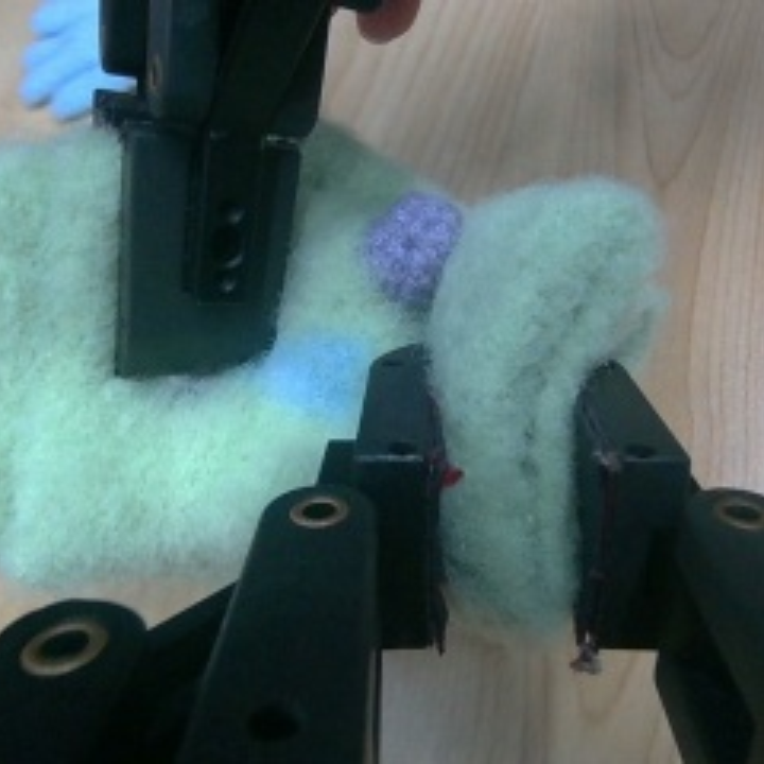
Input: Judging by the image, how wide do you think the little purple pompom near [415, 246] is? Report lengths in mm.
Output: 11 mm
